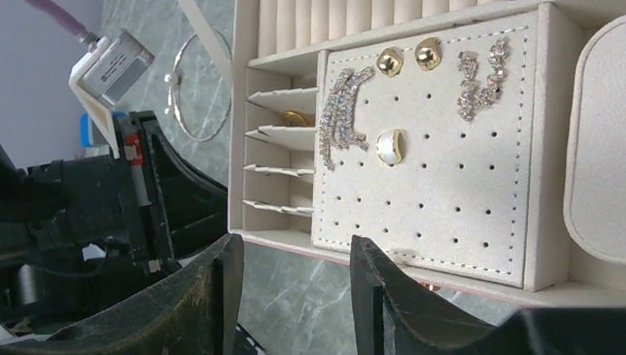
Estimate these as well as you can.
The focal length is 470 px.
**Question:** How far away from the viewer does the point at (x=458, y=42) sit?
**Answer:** 0.185 m from the camera.

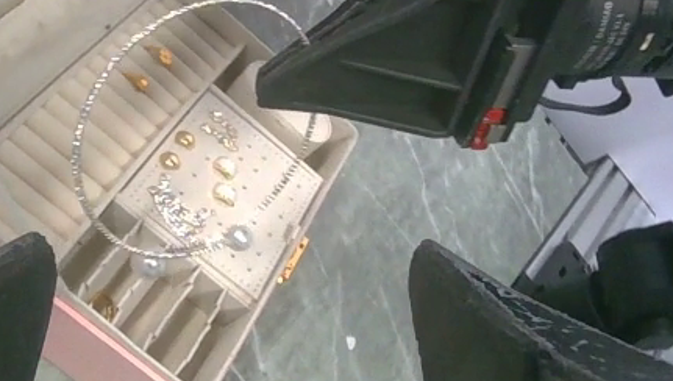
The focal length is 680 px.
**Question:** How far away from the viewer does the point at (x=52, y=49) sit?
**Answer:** 0.349 m from the camera.

